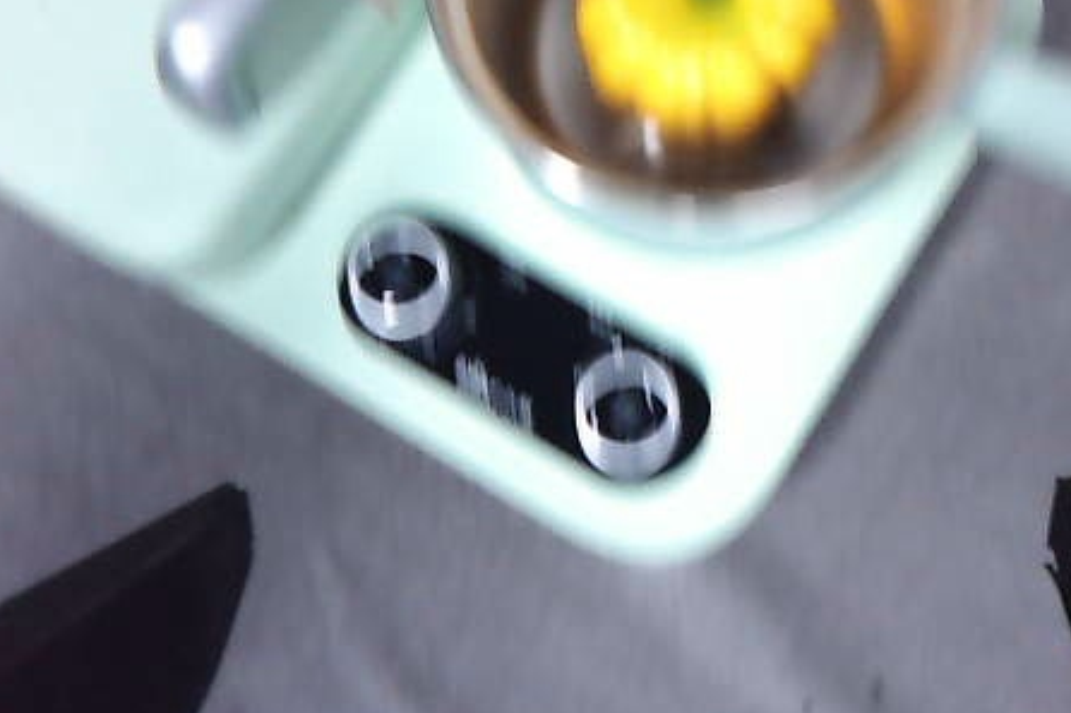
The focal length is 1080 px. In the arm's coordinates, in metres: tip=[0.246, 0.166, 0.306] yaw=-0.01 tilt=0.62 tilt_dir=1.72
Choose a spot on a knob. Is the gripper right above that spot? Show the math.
Knob: pixel (625, 392)
Where the gripper would land: (723, 519)
Error right in the picture ≈ -0.029 m
Error up in the picture ≈ 0.039 m
Picture right, in the arm's axes = (cos(yaw), sin(yaw)) = (cos(-0.01), sin(-0.01)) = (1.000, -0.010)
Picture up, in the arm's axes = (-sin(yaw), cos(yaw)) = (0.010, 1.000)
Move = error right × picture right + error up × picture up = -0.029 × (1.000, -0.010) + 0.039 × (0.010, 1.000) = (-0.029, 0.039) m
Target = tip + move = (0.246, 0.166) + (-0.029, 0.039) = (0.217, 0.205) m
Distance to move = √((-0.029)² + 0.039²) = 0.049 m
Lined up (within 0.02 m)? 0.049 ≥ 0.02, so no
